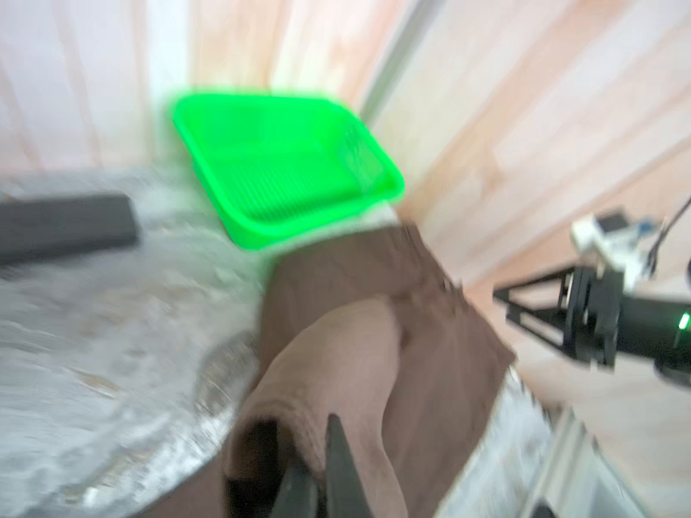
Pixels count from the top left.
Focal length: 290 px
camera depth of the point at column 468, row 452 (centimeters)	44.0
the point at column 28, row 127 z-depth (centimeters)	33.3
estimated depth of the green basket @ column 286, row 165 (centimeters)	57.3
Euclidean the green basket @ column 286, row 165–the point at column 131, row 241 (centimeters)	31.1
depth reading for the point at column 383, row 157 (centimeters)	59.3
more distant: the point at column 131, row 241 or the point at column 645, row 391	point at column 645, row 391
